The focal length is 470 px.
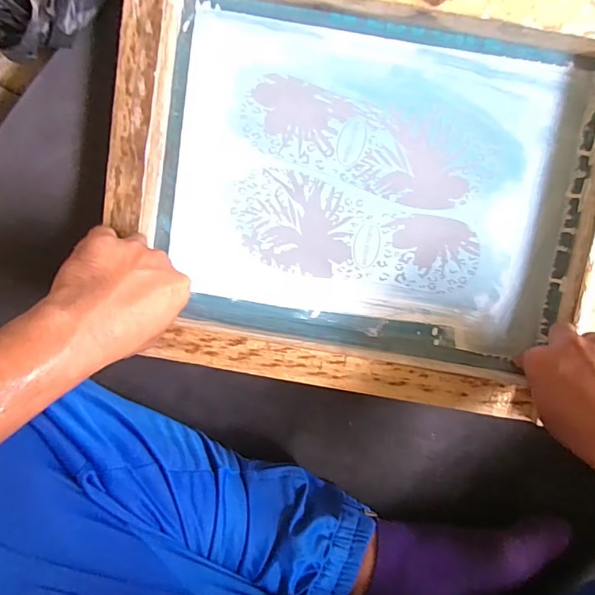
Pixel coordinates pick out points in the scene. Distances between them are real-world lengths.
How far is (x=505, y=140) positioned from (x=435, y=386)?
242 mm

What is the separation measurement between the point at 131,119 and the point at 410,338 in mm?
332

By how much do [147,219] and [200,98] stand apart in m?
0.126

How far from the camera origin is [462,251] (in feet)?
1.478

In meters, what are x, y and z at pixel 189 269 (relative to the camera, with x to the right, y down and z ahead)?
(-0.107, -0.028, 0.479)

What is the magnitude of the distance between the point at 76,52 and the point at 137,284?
0.794 feet

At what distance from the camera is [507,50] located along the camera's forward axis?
423mm

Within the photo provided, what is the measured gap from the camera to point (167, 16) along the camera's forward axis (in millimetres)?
419

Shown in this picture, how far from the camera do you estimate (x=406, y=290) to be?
0.462 m

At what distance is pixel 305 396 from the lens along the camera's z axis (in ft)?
1.661

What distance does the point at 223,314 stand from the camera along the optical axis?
483mm

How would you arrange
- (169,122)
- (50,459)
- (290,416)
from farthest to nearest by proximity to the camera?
1. (290,416)
2. (169,122)
3. (50,459)

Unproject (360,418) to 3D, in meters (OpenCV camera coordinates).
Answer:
(0.068, 0.130, 0.502)

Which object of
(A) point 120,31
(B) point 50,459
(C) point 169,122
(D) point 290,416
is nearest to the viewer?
(B) point 50,459

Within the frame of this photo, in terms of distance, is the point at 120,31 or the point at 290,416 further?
the point at 290,416

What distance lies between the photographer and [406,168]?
446mm

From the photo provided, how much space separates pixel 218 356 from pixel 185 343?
3.4cm

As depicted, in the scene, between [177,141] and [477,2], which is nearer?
[477,2]

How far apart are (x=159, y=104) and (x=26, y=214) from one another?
179 millimetres

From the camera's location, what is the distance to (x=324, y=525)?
0.453 metres

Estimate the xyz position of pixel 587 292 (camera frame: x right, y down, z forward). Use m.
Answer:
(0.263, -0.004, 0.409)

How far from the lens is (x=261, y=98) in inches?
17.67
